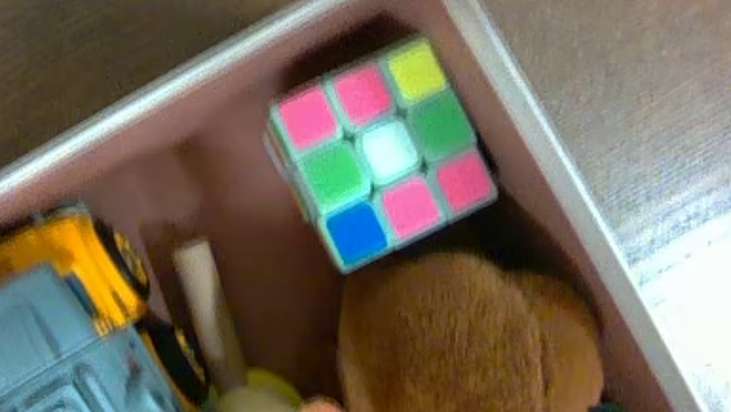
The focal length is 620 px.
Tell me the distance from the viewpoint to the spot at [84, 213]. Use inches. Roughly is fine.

8

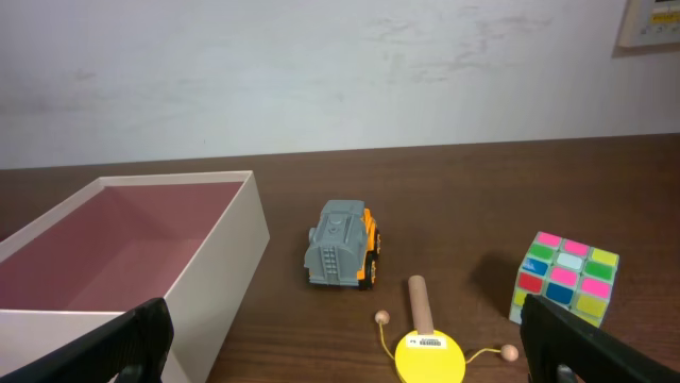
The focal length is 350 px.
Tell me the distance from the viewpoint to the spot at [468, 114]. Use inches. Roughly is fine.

23

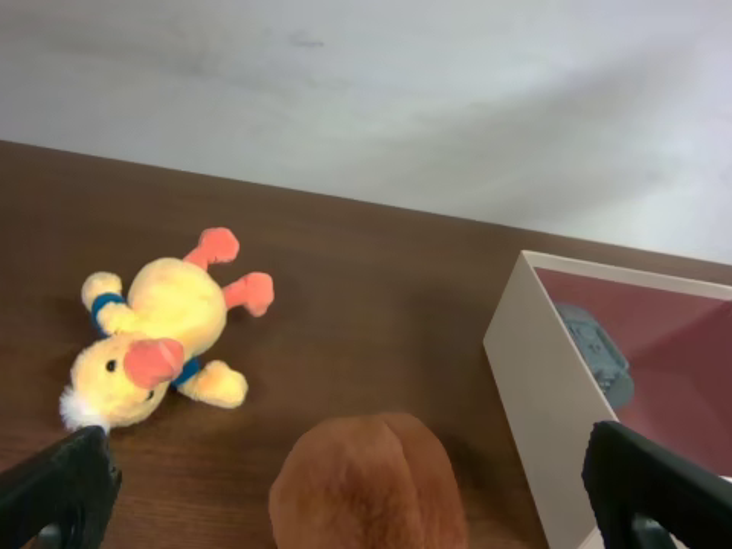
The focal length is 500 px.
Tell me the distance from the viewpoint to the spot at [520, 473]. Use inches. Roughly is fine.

12

